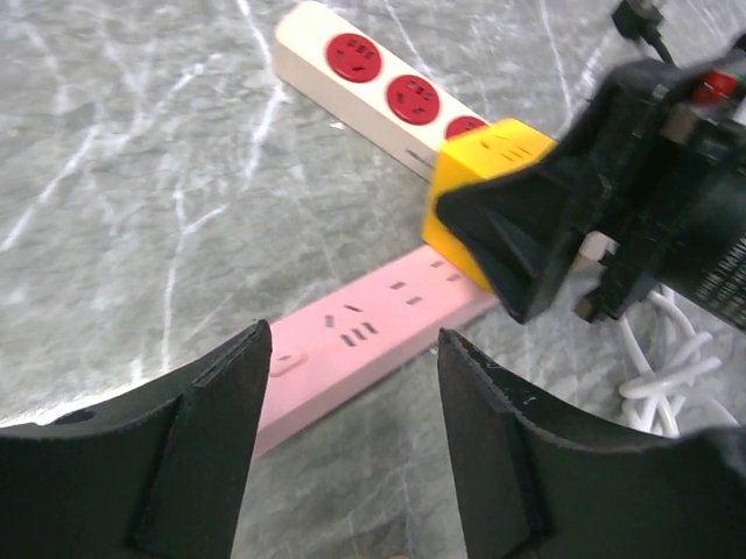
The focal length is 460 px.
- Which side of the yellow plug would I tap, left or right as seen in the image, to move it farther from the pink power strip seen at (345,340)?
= left
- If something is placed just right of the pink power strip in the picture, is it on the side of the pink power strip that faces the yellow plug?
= yes
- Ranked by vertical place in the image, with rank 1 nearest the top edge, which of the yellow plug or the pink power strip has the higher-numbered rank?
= the pink power strip
